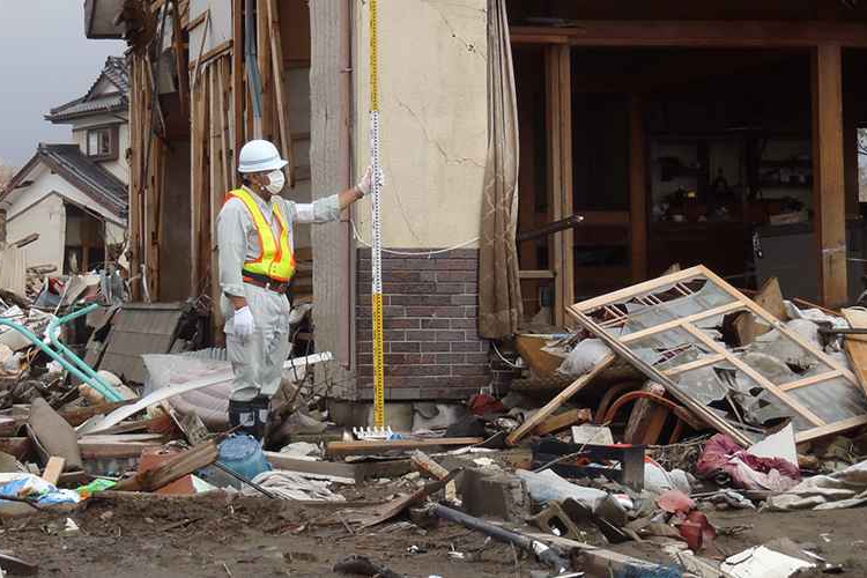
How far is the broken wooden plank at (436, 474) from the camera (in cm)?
788.7
